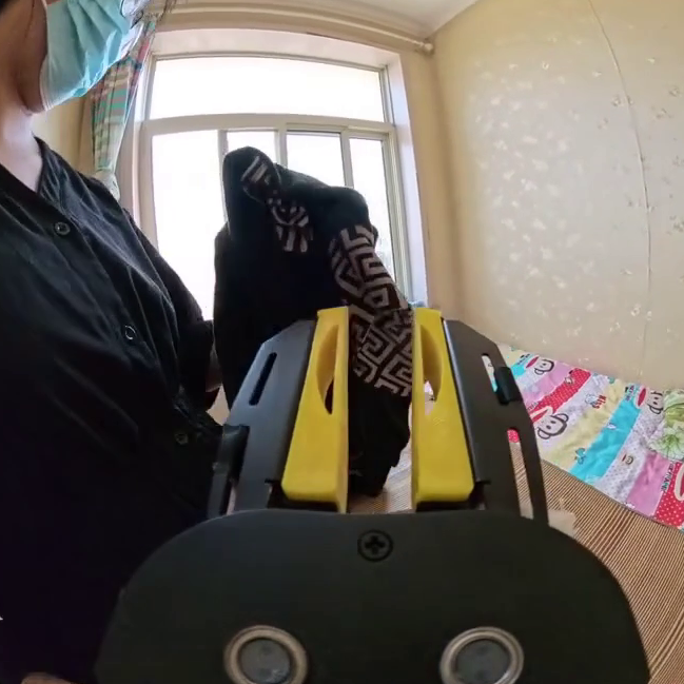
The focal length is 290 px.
Measured from the camera, the spot at [366, 82] is 1.91 metres away.
The spot at [369, 111] sits deeper in the scene than the spot at [637, 288], by 0.97 metres.
The actual distance between the spot at [369, 111] and the spot at [411, 134] is close to 0.44 metres.
Along the camera's viewing axis, the spot at [606, 297] is 1.21 metres out.
The distance separating the spot at [600, 230] and the spot at [606, 297] is roughly 0.38 metres.
